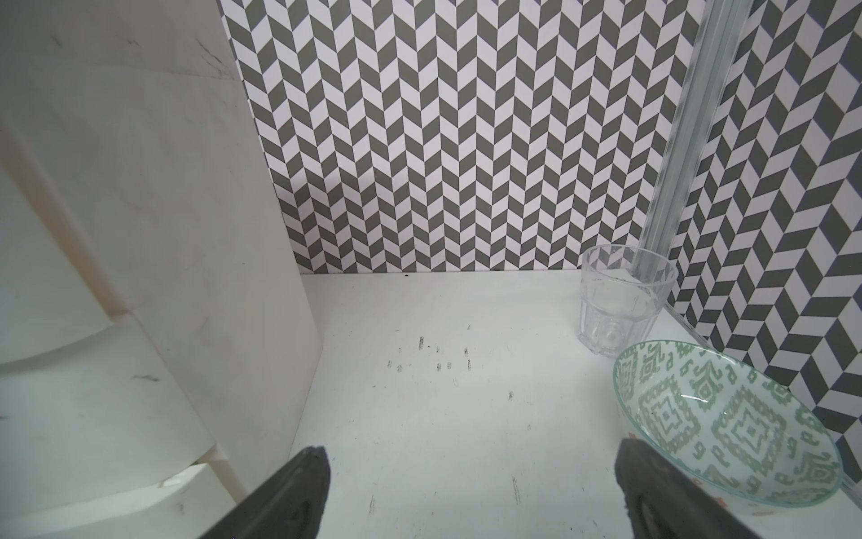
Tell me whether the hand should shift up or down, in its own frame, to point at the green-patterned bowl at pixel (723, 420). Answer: down
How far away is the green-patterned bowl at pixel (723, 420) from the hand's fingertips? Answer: about 10 inches
